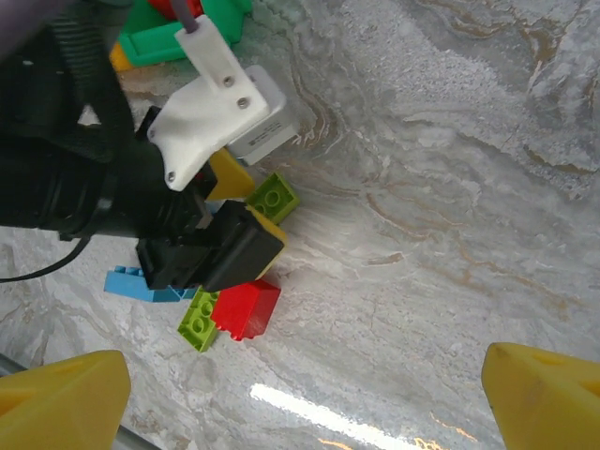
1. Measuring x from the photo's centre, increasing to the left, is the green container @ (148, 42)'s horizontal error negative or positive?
Positive
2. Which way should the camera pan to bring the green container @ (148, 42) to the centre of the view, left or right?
Left
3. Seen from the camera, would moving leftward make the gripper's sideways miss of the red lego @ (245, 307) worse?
No
